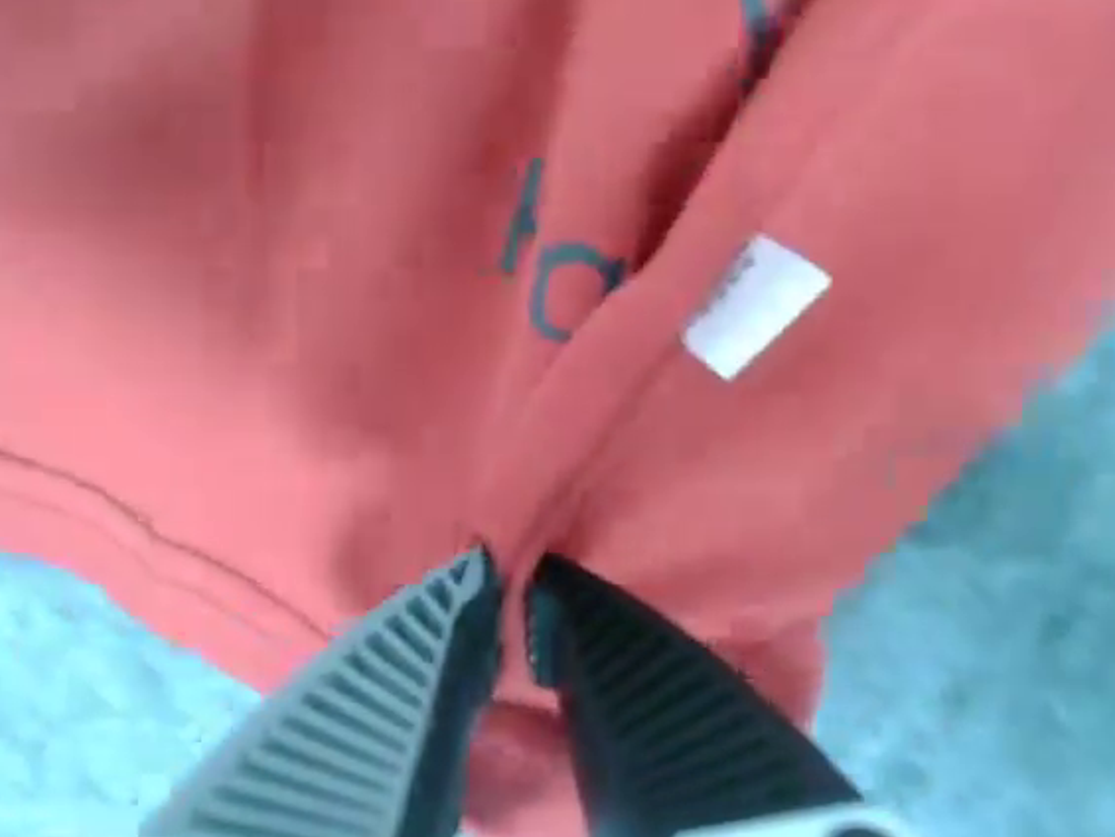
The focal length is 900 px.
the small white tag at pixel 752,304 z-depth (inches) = 6
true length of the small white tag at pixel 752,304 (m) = 0.02
